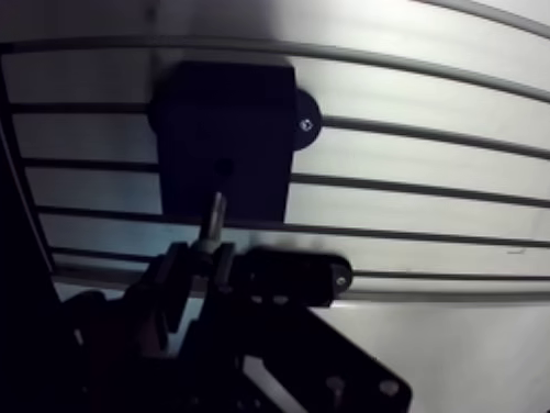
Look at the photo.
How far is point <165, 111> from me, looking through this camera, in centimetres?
21.0
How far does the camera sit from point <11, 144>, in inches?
11.5
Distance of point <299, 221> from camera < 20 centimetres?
No
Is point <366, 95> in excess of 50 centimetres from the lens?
No
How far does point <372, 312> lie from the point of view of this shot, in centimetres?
40.6
